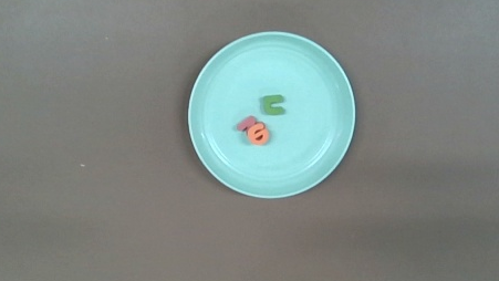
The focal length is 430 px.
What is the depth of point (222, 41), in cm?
51.4
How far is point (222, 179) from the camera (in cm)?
53.2
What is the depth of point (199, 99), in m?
0.512
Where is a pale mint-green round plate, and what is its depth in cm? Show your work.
Location: (263, 64)
Edges: (188, 115), (354, 115)
Apparent size = 354 − 188 = 166 px
Actual size ≈ 19.7 cm
Distance from the camera = focal length × actual size / apparent size = 430 × 19.7 / 166 = 51.0 cm
